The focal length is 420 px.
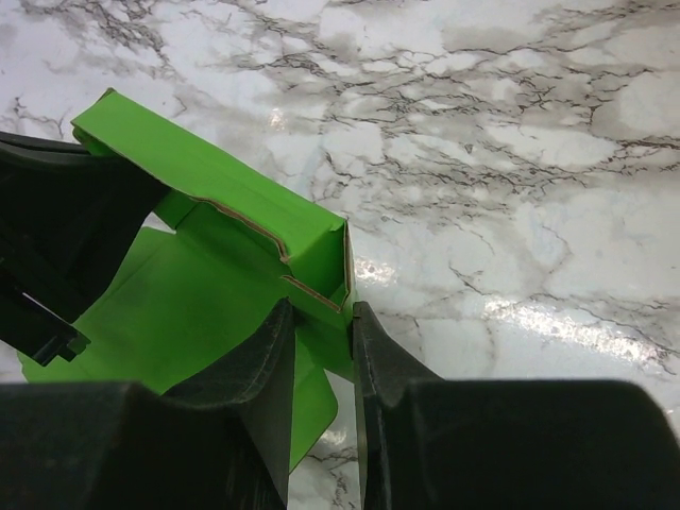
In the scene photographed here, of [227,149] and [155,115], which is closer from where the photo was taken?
[155,115]

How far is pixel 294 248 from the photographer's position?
4.69 inches

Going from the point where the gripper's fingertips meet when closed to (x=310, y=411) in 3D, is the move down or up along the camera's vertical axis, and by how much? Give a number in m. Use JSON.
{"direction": "down", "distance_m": 0.048}

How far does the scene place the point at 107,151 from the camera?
17.4cm

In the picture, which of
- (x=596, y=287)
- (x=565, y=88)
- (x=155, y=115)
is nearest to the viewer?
(x=155, y=115)

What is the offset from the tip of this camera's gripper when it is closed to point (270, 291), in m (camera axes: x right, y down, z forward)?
(-0.030, -0.002, 0.060)

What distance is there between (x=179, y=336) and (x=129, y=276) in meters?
0.047

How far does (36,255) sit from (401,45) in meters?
0.254

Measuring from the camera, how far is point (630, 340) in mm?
228

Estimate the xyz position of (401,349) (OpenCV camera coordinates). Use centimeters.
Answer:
(1.4, 2.2, 10.0)

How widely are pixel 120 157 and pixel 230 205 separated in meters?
0.081

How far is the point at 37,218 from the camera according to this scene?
0.491 ft

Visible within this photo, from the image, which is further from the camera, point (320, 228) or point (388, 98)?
point (388, 98)

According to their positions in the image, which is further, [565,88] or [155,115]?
[565,88]

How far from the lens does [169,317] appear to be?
210 millimetres

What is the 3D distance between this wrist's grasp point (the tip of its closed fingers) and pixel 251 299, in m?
0.072

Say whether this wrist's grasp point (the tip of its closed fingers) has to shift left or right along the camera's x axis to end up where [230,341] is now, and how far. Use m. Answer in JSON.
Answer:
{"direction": "left", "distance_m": 0.048}

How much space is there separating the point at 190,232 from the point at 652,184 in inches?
10.52

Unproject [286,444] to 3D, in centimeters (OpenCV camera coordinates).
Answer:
(-1.6, 5.3, 11.8)

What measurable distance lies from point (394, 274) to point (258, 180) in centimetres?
14.0

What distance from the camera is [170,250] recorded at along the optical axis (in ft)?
0.743

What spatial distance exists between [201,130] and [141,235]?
107mm

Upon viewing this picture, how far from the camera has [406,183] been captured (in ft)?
0.881

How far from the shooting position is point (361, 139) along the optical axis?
0.919ft

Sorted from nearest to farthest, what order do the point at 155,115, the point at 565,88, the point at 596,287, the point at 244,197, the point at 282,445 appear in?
the point at 282,445 → the point at 244,197 → the point at 155,115 → the point at 596,287 → the point at 565,88

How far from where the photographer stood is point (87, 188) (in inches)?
6.49

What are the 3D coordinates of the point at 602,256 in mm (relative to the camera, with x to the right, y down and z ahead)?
(150, 0, 239)
